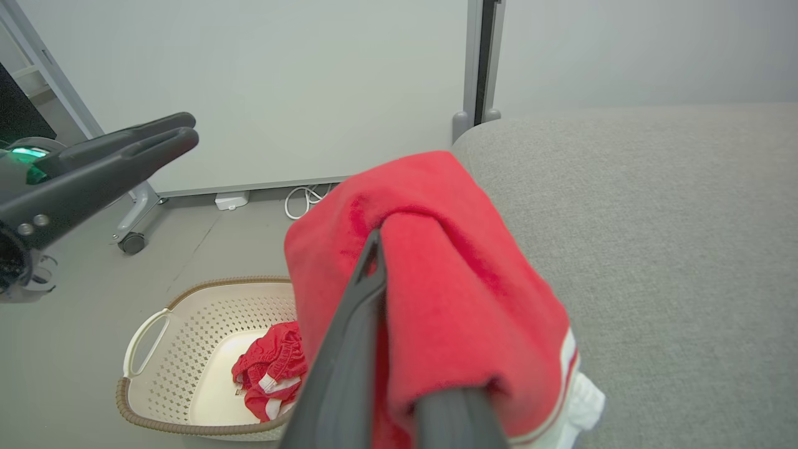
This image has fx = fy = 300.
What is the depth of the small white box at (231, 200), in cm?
94.8
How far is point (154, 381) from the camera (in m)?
0.47
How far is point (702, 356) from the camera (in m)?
0.18
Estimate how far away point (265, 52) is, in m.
0.67
